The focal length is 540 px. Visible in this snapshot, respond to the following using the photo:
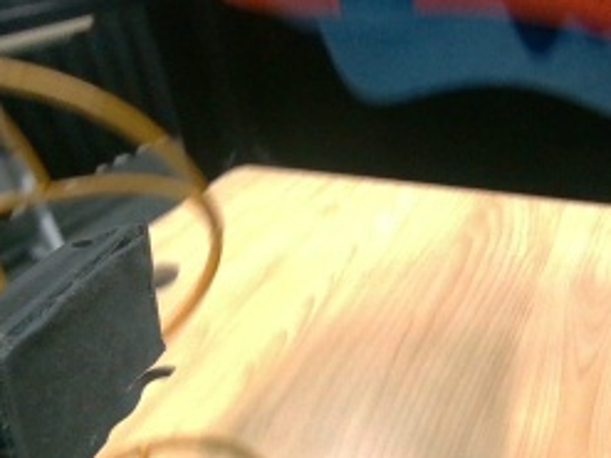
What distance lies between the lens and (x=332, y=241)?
0.550 m

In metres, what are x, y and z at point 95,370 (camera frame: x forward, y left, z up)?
(0.076, 0.028, -0.019)

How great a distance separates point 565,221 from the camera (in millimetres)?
508

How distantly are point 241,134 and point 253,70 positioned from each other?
0.189 metres

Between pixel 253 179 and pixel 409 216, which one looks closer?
pixel 409 216

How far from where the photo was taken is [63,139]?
90.81 inches

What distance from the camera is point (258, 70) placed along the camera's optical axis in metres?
1.583

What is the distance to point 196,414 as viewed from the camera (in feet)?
1.239

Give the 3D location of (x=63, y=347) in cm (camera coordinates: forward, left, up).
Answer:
(7.0, 3.0, -1.5)

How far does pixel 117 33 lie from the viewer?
2.399 meters

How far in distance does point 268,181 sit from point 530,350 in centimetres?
41.6

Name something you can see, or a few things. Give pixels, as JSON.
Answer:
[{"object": "cap", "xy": [530, 6]}]

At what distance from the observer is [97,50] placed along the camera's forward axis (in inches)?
92.57

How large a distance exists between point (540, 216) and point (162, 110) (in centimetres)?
231.2

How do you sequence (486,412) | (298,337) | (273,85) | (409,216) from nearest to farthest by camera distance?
1. (486,412)
2. (298,337)
3. (409,216)
4. (273,85)

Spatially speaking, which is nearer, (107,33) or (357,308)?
(357,308)

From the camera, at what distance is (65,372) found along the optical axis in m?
0.070

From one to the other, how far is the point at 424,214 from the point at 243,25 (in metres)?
1.118
